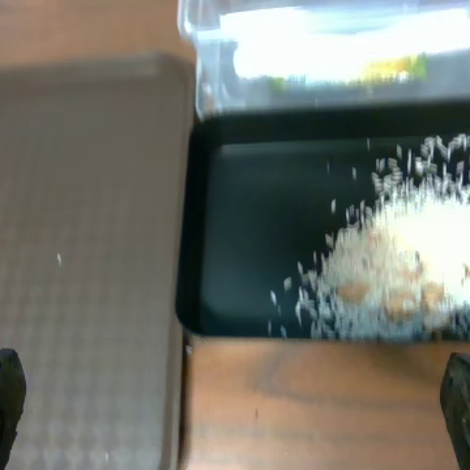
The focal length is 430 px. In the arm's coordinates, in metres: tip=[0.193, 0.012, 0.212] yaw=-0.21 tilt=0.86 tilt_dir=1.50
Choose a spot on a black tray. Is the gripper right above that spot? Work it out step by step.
Black tray: at (273, 162)
Going straight down, the gripper lands at: (277, 411)
Gap right in the image ≈ 0.005 m
Gap up in the image ≈ 0.201 m
Image right, in the arm's axes = (cos(yaw), sin(yaw)) = (cos(-0.21), sin(-0.21)) = (0.978, -0.208)
Image up, in the arm's axes = (-sin(yaw), cos(yaw)) = (0.208, 0.978)
Move = gap right × image right + gap up × image up = 0.005 × (0.978, -0.208) + 0.201 × (0.208, 0.978) = (0.047, 0.196) m
Target = tip + move = (0.193, 0.012) + (0.047, 0.196) = (0.240, 0.208) m
Distance to move = √(0.047² + 0.196²) = 0.202 m
Lined up (within 0.02 m)? 0.202 ≥ 0.02, so no
